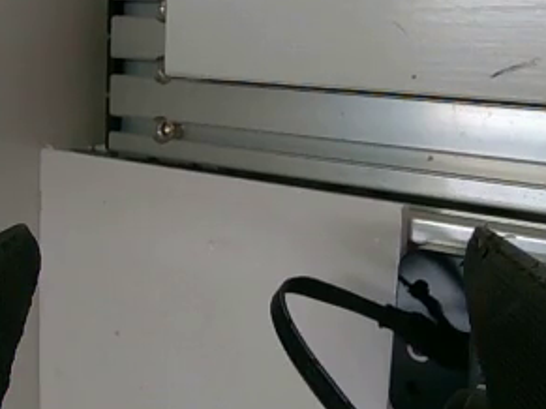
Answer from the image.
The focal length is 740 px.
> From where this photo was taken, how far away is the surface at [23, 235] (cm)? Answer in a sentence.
The camera sees the surface at [23, 235] at a depth of 14.3 centimeters.
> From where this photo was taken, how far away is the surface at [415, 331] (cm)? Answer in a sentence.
The camera sees the surface at [415, 331] at a depth of 28.5 centimeters.
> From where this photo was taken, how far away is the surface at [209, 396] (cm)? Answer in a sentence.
The camera sees the surface at [209, 396] at a depth of 34.3 centimeters.
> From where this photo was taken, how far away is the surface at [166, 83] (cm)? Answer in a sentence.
The camera sees the surface at [166, 83] at a depth of 35.4 centimeters.
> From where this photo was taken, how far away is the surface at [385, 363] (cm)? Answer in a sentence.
The camera sees the surface at [385, 363] at a depth of 29.8 centimeters.
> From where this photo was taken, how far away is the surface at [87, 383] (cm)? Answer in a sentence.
The camera sees the surface at [87, 383] at a depth of 38.3 centimeters.
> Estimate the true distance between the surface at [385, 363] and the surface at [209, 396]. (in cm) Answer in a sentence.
The surface at [385, 363] and the surface at [209, 396] sit about 9.0 centimeters from each other.
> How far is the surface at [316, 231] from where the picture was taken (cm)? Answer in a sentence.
The camera sees the surface at [316, 231] at a depth of 30.1 centimeters.
